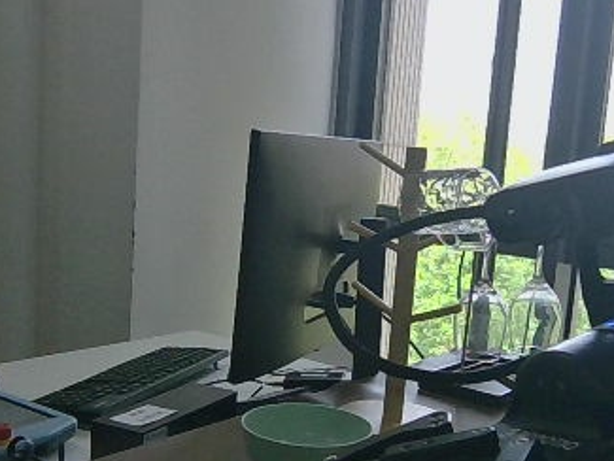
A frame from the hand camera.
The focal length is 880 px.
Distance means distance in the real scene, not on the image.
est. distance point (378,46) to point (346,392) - 231 centimetres
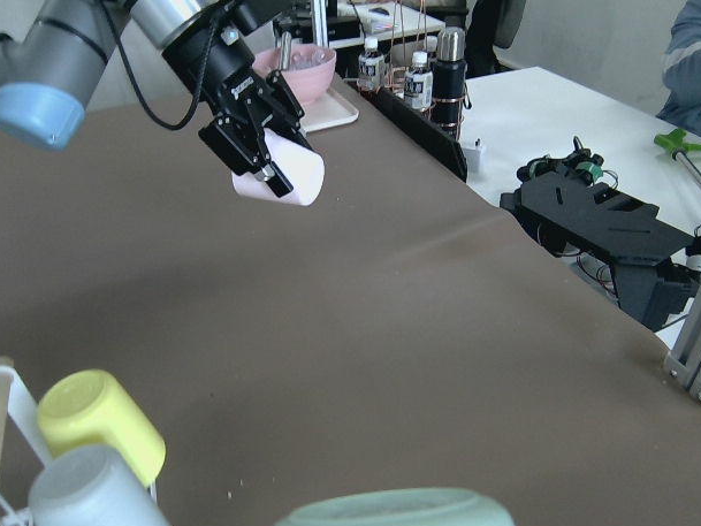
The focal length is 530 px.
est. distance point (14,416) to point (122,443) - 9 centimetres
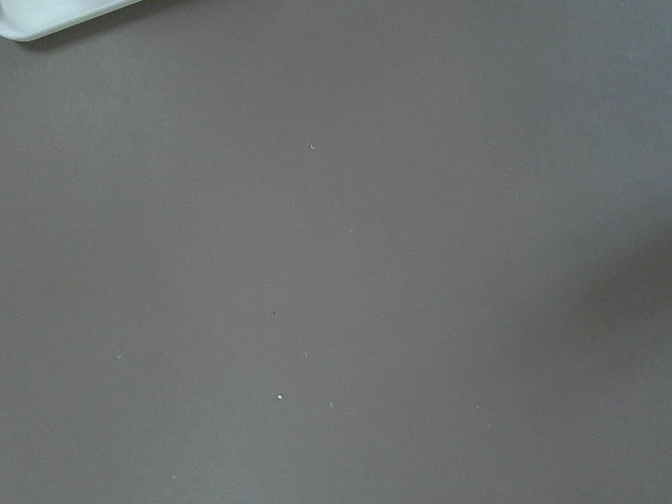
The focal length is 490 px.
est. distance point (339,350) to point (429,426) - 8 centimetres
